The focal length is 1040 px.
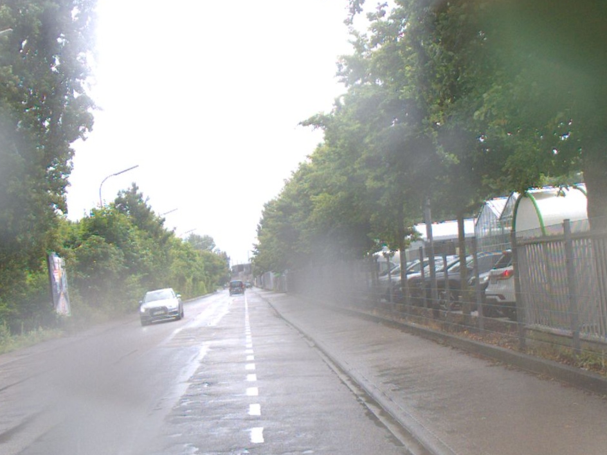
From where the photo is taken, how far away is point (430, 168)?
20.6 m

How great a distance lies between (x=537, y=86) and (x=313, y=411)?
4.35 m

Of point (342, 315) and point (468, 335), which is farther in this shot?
point (342, 315)

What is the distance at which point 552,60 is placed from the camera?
1177cm

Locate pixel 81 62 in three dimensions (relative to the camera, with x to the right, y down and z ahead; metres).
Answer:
(-10.05, -7.16, 47.53)

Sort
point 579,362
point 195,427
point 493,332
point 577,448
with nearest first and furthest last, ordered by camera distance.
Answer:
point 577,448 → point 195,427 → point 579,362 → point 493,332

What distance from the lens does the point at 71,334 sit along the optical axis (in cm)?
4655

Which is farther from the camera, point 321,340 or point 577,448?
point 321,340

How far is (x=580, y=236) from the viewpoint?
1176cm

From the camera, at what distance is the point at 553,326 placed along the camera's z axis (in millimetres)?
13925

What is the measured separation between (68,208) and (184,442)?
36.1m

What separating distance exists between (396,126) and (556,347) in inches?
356

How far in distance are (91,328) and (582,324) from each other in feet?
138

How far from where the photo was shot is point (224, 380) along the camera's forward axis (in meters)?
16.3

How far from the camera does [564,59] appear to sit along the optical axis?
39.3 feet

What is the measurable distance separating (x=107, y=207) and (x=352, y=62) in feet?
133

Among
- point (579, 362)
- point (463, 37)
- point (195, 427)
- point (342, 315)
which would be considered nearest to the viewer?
point (195, 427)

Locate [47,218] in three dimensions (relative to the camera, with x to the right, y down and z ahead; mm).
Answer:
(-11399, -375, 46285)

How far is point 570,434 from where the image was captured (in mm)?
8716

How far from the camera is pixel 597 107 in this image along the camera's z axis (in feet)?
41.7

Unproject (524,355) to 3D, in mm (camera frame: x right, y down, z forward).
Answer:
(2947, 1631, 13805)

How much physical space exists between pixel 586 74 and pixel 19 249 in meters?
36.7

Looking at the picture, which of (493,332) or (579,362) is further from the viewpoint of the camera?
(493,332)
